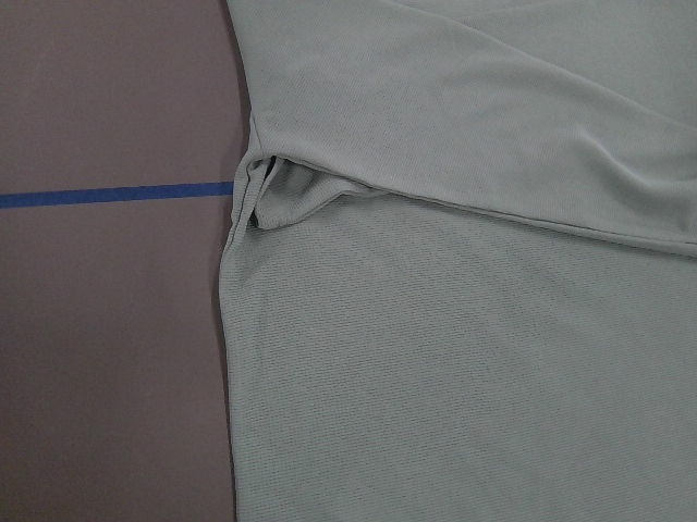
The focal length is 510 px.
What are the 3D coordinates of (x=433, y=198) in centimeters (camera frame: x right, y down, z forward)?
(6.3, -4.9, 37.7)

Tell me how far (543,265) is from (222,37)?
0.985 ft

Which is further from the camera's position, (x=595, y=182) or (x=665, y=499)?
(x=595, y=182)

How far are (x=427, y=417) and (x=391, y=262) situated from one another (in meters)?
0.108

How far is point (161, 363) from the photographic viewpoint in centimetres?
32.1

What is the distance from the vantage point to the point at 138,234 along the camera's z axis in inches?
13.38

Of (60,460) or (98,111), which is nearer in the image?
(60,460)

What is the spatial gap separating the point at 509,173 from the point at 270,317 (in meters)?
0.214

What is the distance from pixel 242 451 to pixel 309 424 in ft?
0.146

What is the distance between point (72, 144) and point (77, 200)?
0.139 feet

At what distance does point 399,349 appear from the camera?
34.7 centimetres

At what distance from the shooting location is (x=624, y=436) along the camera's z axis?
355 mm

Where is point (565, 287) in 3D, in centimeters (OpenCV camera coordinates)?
(16.2, 1.8, 37.9)

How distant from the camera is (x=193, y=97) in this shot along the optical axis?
37.2cm

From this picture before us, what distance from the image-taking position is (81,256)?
0.330 m

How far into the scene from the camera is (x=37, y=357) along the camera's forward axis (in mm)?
311

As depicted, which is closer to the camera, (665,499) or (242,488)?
(242,488)

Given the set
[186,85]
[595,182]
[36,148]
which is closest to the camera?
[36,148]

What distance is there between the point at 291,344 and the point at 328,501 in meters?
0.100

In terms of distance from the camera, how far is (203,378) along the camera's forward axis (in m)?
0.323

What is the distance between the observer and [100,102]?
359mm

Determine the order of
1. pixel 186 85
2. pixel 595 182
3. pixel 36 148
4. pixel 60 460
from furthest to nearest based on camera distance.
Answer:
pixel 595 182 > pixel 186 85 > pixel 36 148 > pixel 60 460

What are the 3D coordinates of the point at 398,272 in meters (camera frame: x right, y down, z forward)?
(0.035, 0.006, 0.361)
